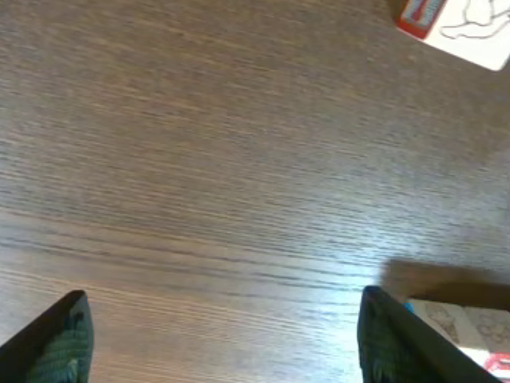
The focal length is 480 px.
[request] Which direction along the image's vertical axis must the gripper shift to point at the bird drawing at [491, 15]?
[reply] Up.
[request] How far should you strafe to line up with the bird drawing at [491, 15]?
[reply] Right by 87 mm.
[request] Robot, how far forward along the gripper's axis is the bird drawing at [491, 15] from your fingertips?
[reply] 87 mm.
